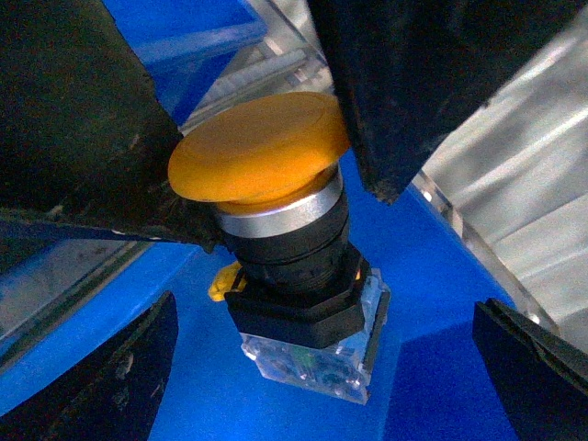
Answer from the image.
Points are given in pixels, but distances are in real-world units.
<question>Distance between point column 89, row 362 and point column 77, row 402 please</question>
<answer>10 mm</answer>
<question>Determine the additional camera distance of point column 222, row 414 over point column 89, row 362.</question>
<answer>260 mm</answer>
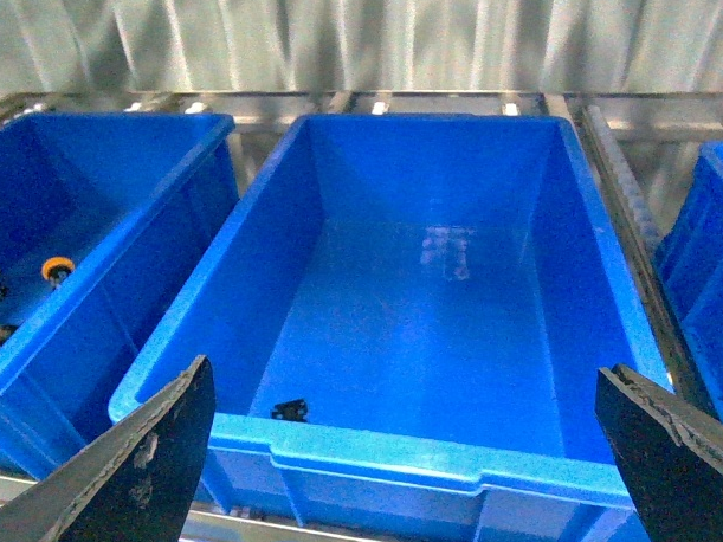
<question>Distance between point column 708, row 509 and point column 7, row 466 please</question>
<answer>524 mm</answer>
<question>Determine the additional camera distance of point column 18, row 468 over point column 59, row 469.</question>
<answer>348 mm</answer>
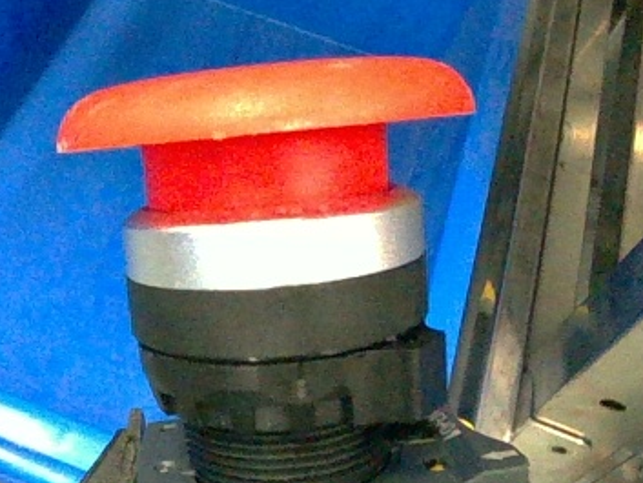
<question>Distance between point column 326, row 447 and point column 170, row 257 please</question>
<answer>24 mm</answer>
<question>Determine the additional camera distance of point column 4, row 30 over point column 272, row 478.</question>
<answer>412 mm</answer>
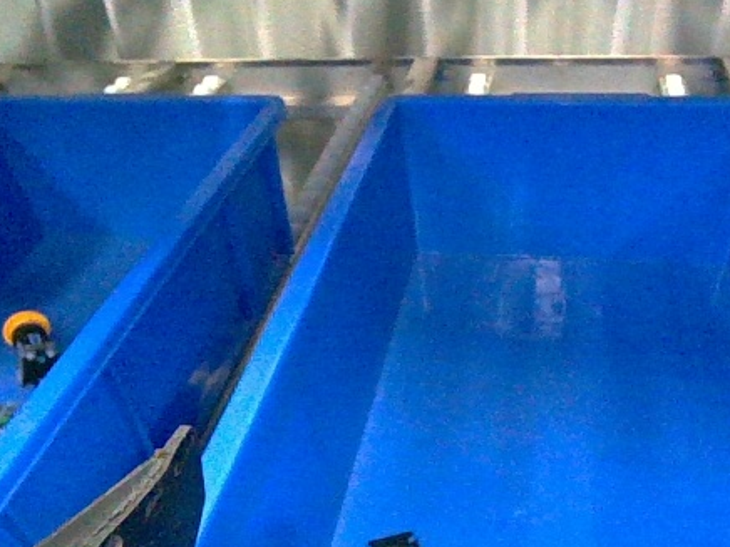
<question>Distance between point column 633, row 546 and point column 404, row 268 please</question>
<answer>348 mm</answer>
<question>Determine the additional camera distance of point column 404, row 268 over point column 633, row 546.</question>
<answer>253 mm</answer>
